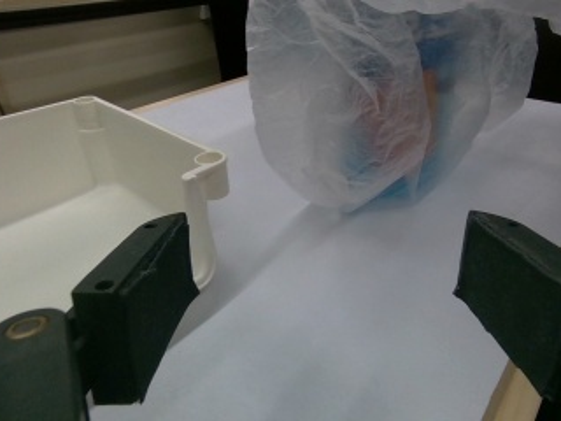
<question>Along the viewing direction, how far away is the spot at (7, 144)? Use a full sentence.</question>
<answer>The scene depth at the spot at (7, 144) is 0.302 m.</answer>
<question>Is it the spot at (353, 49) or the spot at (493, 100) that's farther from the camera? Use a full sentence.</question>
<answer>Between the spot at (353, 49) and the spot at (493, 100), the more distant from the lens is the spot at (493, 100).</answer>
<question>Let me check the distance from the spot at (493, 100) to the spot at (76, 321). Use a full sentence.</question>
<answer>Going straight from the spot at (493, 100) to the spot at (76, 321) covers 0.370 m.</answer>
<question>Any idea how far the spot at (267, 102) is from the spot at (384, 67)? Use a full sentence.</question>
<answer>In the real scene, the spot at (267, 102) and the spot at (384, 67) are separated by 0.068 m, point to point.</answer>
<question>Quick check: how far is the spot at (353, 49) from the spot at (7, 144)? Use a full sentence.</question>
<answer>The distance separating the spot at (353, 49) and the spot at (7, 144) is roughly 0.277 m.</answer>
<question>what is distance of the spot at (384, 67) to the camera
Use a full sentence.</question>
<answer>In this image, the depth of the spot at (384, 67) is roughly 0.195 m.</answer>
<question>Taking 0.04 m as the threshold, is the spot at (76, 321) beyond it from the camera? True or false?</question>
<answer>True.</answer>
